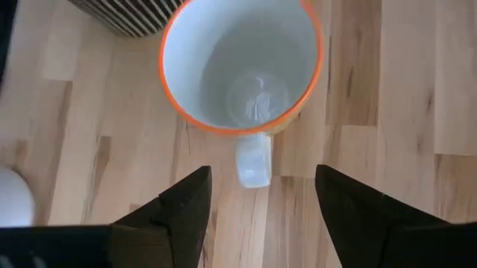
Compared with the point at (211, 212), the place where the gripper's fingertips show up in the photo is higher.
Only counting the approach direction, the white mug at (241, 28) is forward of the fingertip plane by 7.8 centimeters.
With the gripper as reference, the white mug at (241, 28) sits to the left.
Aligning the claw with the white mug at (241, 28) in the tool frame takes 1.2 centimeters left and 6.5 centimeters up.
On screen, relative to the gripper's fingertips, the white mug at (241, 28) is higher.
